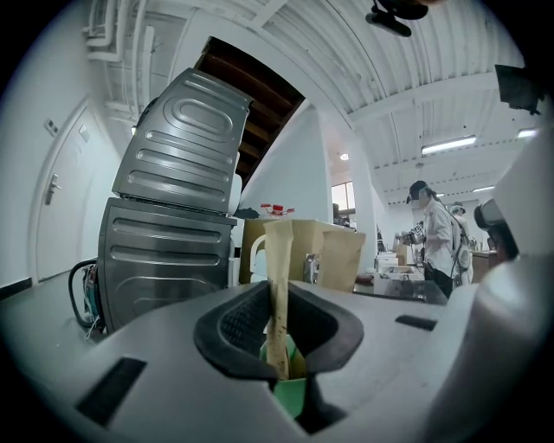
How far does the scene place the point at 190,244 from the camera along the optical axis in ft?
1.435

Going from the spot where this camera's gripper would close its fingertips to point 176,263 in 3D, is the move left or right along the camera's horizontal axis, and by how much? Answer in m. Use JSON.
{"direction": "left", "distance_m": 0.376}

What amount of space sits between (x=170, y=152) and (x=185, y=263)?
0.437 meters

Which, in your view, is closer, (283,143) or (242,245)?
(242,245)

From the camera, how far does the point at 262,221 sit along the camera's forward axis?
736 millimetres

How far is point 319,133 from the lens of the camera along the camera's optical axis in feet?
4.091

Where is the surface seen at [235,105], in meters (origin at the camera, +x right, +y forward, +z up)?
(-0.243, 0.599, 0.661)

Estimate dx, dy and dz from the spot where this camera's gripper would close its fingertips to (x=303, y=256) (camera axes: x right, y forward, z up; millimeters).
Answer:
(99, 402, -97)

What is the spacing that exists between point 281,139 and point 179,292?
202.1cm

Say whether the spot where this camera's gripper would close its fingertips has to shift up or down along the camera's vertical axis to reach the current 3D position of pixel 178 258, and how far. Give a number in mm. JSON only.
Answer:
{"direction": "down", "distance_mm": 89}

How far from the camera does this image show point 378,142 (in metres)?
2.016

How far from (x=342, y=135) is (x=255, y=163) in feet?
4.762

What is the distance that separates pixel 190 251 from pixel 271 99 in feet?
5.932

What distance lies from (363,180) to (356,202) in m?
0.354

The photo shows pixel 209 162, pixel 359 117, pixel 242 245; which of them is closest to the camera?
pixel 209 162

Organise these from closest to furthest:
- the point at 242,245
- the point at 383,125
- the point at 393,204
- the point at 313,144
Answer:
the point at 242,245 < the point at 313,144 < the point at 383,125 < the point at 393,204

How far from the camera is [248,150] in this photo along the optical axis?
1.674 metres

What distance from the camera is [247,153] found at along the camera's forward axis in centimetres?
169.8

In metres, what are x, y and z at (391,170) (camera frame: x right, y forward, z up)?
(3.201, 2.825, 1.386)

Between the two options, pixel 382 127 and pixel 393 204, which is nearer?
pixel 382 127

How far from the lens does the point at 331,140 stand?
6.512 feet

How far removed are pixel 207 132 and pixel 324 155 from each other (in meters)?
1.069

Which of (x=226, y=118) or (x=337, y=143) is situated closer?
(x=226, y=118)

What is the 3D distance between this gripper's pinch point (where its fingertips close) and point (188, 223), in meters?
0.477

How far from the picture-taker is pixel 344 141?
6.118ft

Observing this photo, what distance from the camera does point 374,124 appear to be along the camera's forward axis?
5.343 ft

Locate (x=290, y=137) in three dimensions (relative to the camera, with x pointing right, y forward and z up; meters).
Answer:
(0.185, 1.609, 1.128)
